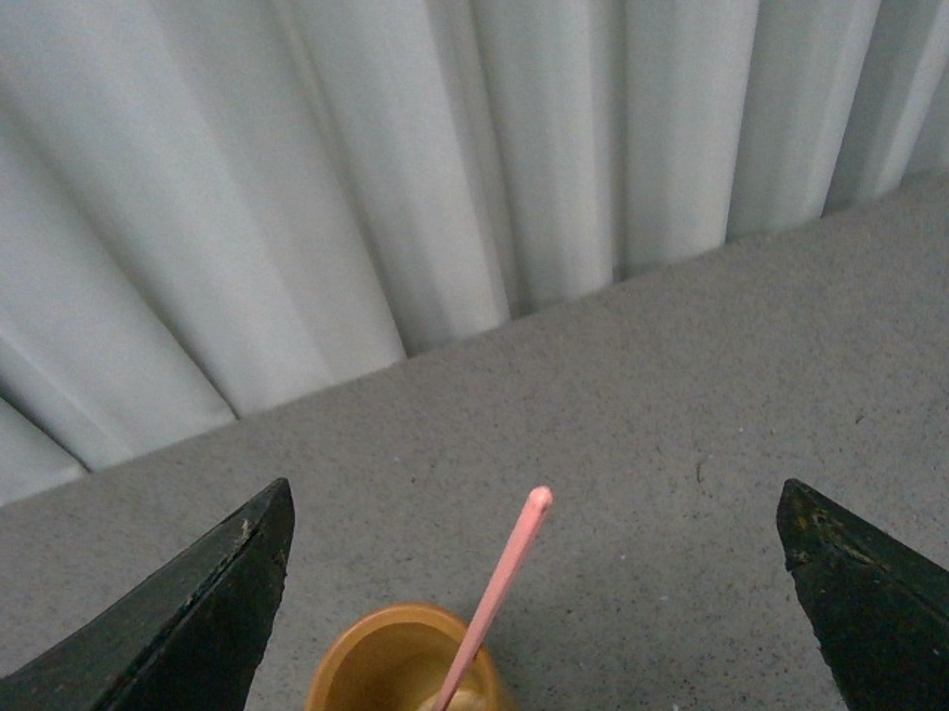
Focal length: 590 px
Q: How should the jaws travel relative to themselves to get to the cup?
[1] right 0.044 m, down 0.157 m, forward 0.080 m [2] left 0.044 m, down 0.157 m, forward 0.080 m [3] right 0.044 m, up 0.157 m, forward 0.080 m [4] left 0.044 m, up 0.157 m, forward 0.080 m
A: 2
